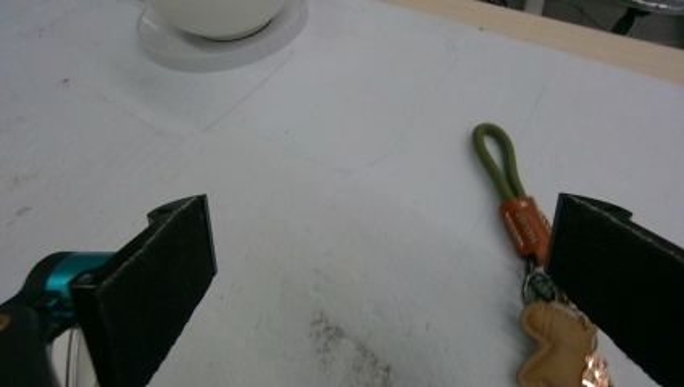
- the white bowl at x=213, y=16 camera distance: 26.9 centimeters.
- the spot at x=638, y=192 distance from the spot at x=244, y=244: 24.0 centimeters.
- more distant of the green-looped key strap at x=517, y=200 / the white table at x=339, y=186: The white table.
- the spot at x=286, y=282 distance from lens: 19.5 centimeters.
